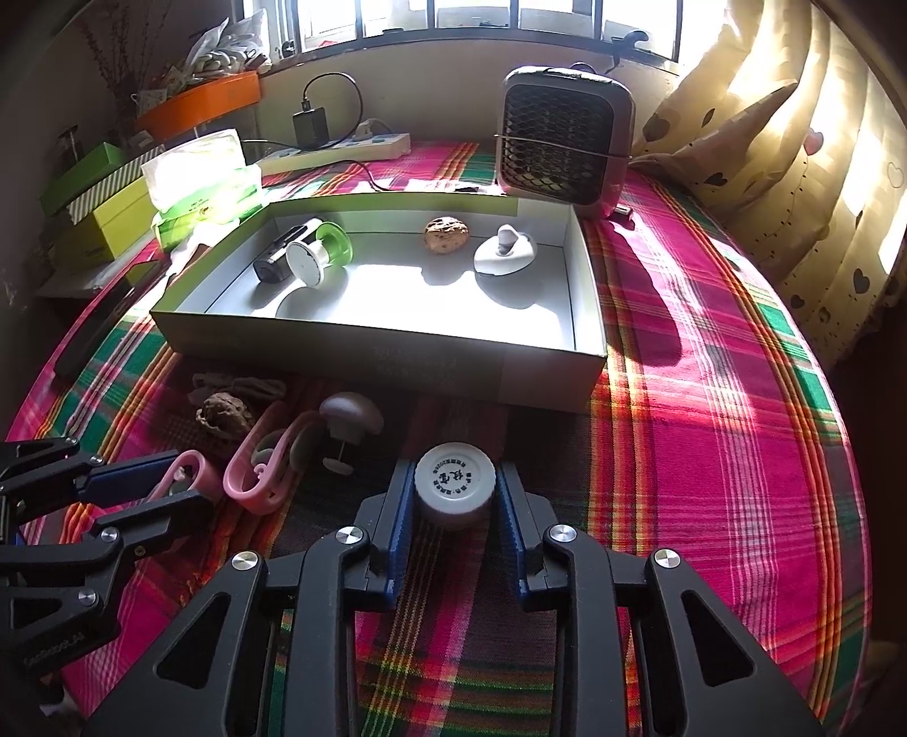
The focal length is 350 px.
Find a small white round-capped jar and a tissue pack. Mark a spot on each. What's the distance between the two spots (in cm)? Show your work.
Small white round-capped jar: pixel (455, 482), depth ≈ 10.8 cm
Tissue pack: pixel (202, 170), depth ≈ 26.6 cm
Offset in the image plane ≈ 39.2 cm
Depth offset = 26.6 - 10.8 = 15.8 cm
Total distance = sqrt(offset in the image plane^2 + depth offset^2) = sqrt(39.2^2 + 15.8^2) = 42.3 cm
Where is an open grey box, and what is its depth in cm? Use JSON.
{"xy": [369, 352], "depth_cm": 13.5}
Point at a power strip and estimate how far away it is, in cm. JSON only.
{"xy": [340, 151], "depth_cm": 39.8}
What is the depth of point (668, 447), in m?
0.13
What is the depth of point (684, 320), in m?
0.18
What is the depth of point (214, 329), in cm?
14.4
